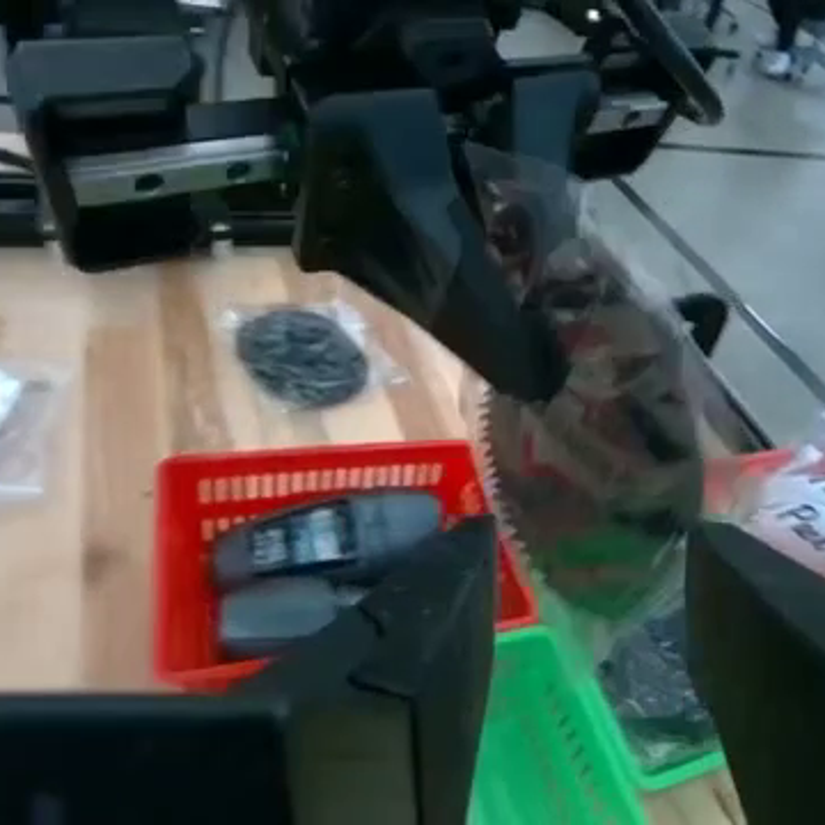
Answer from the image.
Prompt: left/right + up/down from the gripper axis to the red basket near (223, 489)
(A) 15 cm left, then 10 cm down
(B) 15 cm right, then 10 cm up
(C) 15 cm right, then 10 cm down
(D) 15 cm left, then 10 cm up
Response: A

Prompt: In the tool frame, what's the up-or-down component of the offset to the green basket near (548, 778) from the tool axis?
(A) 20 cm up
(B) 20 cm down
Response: B

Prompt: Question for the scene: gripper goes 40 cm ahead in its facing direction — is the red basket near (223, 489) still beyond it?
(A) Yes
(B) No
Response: B

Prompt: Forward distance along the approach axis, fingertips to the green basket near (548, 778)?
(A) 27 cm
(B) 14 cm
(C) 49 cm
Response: B

